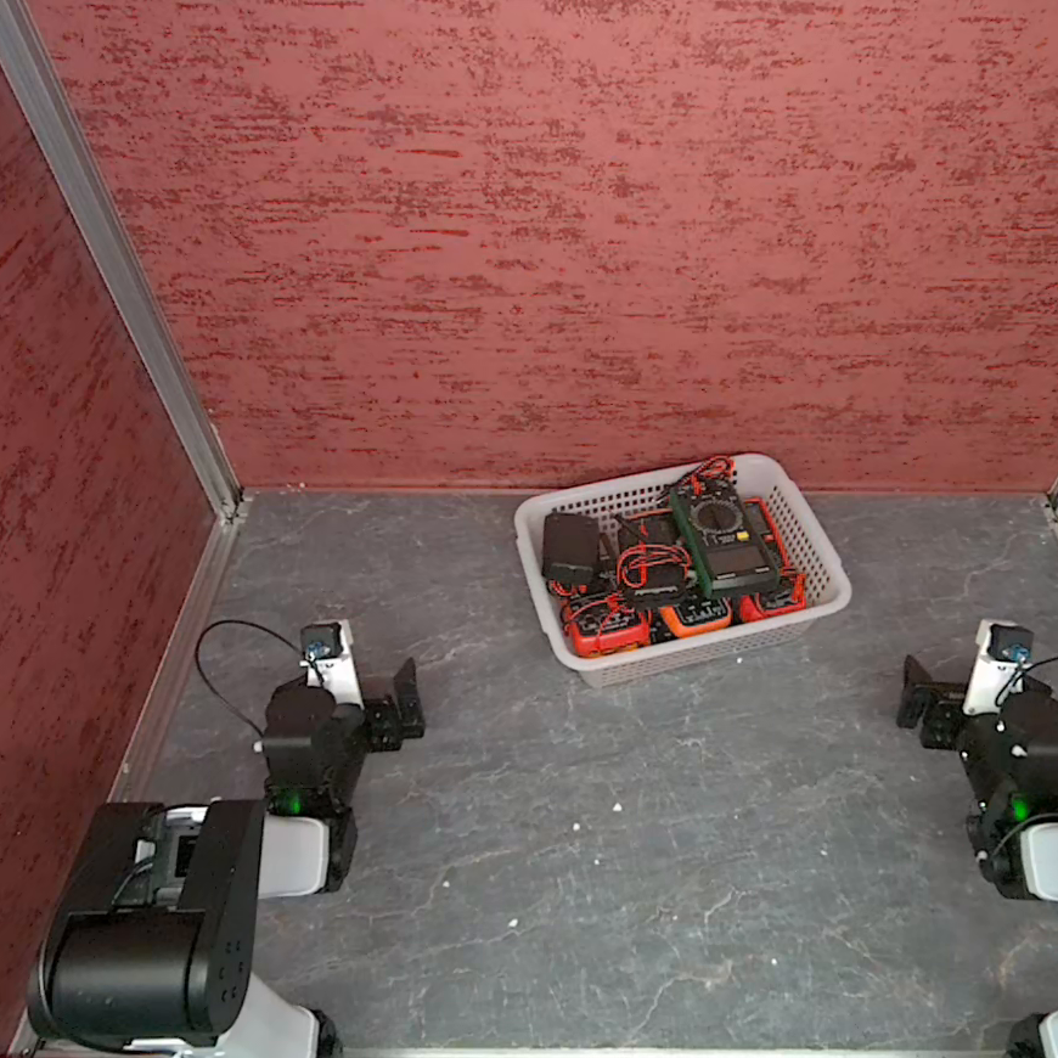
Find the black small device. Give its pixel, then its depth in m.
(568, 546), 1.061 m
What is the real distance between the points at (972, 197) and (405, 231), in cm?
60.9
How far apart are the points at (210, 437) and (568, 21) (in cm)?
70.3
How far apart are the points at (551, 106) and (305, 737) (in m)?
0.632
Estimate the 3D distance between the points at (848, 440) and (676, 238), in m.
0.392
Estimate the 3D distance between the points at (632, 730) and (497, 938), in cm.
26.6
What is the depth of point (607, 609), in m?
0.982
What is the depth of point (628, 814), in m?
0.937
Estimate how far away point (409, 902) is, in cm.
87.7
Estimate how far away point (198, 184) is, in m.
0.932
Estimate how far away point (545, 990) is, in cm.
82.6
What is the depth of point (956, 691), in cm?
85.1
